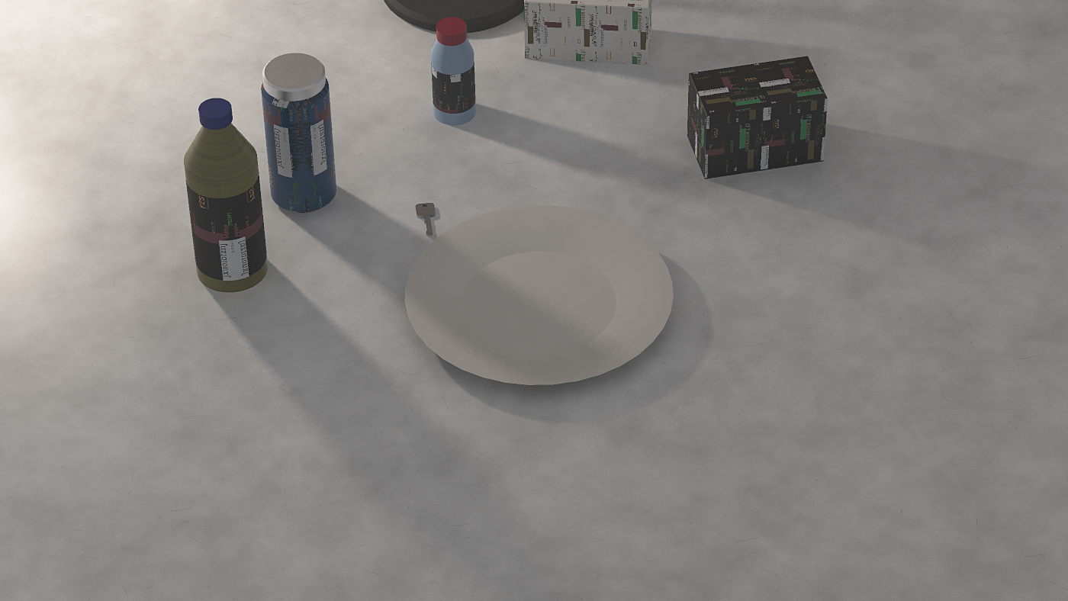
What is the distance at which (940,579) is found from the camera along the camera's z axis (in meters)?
2.541

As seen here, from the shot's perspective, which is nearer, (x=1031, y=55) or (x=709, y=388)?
(x=709, y=388)

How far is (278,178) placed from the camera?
2.879 metres

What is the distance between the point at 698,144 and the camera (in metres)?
2.939

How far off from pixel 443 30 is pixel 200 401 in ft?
1.558

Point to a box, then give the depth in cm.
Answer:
(588, 30), 305.0 cm

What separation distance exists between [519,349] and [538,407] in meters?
0.074

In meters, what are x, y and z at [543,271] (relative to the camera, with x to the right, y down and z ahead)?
(0.009, -0.028, 2.833)

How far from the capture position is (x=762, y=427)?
2.679 metres

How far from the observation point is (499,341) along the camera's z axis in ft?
9.061

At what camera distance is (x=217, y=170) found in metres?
2.729

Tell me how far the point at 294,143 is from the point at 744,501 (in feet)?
1.873

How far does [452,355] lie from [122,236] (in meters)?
0.373

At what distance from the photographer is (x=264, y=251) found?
2823mm

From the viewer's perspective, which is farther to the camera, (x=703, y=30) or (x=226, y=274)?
(x=703, y=30)

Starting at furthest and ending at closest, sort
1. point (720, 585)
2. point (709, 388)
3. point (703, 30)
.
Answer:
point (703, 30)
point (709, 388)
point (720, 585)

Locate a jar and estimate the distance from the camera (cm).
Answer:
[298,133], 283.3 cm

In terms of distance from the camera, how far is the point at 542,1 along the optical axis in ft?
9.952

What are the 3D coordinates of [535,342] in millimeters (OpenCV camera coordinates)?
(2, 39, 2760)
